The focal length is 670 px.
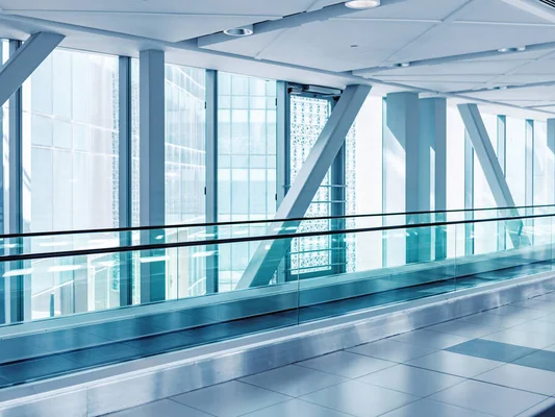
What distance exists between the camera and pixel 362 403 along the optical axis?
4.39 m

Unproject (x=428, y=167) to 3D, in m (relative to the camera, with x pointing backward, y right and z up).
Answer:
(-15.18, 3.44, 0.94)

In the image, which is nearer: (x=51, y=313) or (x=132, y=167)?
(x=51, y=313)

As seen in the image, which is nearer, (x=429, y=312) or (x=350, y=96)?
(x=429, y=312)

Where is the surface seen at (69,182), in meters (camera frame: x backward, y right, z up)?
(-12.76, -3.98, 0.49)

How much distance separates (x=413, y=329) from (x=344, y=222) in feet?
28.7

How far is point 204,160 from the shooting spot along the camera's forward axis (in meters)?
12.4

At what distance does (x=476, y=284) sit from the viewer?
8.16 metres

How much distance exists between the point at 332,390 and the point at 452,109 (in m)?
18.9

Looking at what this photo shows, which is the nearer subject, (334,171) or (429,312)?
(429,312)

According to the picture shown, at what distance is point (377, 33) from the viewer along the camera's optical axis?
869 centimetres

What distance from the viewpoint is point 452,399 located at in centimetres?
446

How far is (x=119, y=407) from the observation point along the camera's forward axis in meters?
4.18

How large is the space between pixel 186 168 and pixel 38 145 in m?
2.75

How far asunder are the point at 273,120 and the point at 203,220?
268 cm

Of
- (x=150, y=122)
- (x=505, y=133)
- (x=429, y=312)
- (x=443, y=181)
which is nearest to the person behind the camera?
(x=429, y=312)

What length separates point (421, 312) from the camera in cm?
670

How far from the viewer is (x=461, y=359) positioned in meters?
5.49

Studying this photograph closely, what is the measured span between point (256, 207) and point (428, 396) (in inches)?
382

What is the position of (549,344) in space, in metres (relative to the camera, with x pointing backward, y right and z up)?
(-6.02, 2.45, -1.23)

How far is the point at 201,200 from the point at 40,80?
3751 millimetres

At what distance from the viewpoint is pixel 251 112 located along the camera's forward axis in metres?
13.6

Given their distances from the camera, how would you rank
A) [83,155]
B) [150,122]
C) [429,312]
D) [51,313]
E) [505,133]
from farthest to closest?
[505,133] → [83,155] → [150,122] → [429,312] → [51,313]
